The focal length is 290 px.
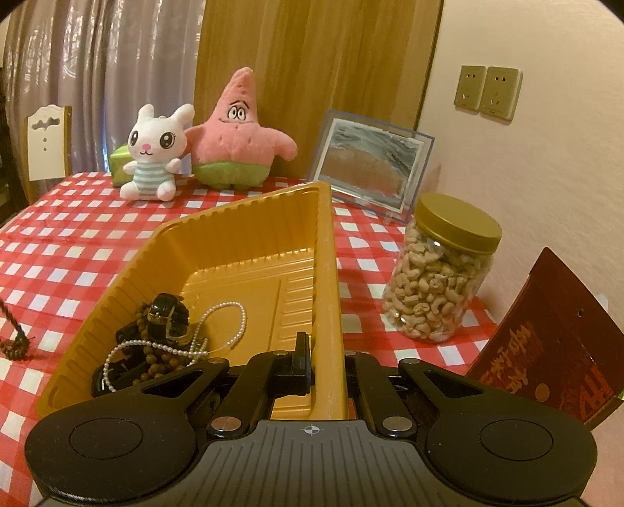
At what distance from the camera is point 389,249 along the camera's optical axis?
441 mm

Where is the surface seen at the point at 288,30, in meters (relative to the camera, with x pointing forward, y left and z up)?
(0.434, 0.048, 0.478)

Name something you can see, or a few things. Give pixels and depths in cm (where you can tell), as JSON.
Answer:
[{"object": "nut jar", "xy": [441, 273], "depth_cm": 25.4}, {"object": "bench", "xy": [59, 250]}, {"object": "pearl strand", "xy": [218, 335]}, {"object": "star plush", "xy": [234, 137], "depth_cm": 45.9}, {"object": "bead bracelets", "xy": [156, 355]}, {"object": "packet", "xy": [554, 343], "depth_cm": 12.0}]

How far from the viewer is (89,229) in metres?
0.369

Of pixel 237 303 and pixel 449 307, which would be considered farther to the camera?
pixel 449 307

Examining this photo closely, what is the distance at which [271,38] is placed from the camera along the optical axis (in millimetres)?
443

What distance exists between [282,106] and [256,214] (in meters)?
0.390

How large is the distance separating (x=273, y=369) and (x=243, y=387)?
0.70 inches

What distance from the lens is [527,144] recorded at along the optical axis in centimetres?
27.3

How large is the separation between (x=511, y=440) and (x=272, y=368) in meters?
0.070

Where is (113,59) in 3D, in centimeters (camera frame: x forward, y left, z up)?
(92.5, 102.0, 108.1)

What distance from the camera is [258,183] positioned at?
540 millimetres

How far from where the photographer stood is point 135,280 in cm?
22.1

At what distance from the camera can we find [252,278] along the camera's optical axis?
262 millimetres

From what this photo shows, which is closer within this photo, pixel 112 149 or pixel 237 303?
pixel 237 303

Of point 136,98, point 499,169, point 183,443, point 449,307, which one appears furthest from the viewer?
point 136,98

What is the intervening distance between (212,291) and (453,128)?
48.6 centimetres

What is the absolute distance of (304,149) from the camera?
1.953ft
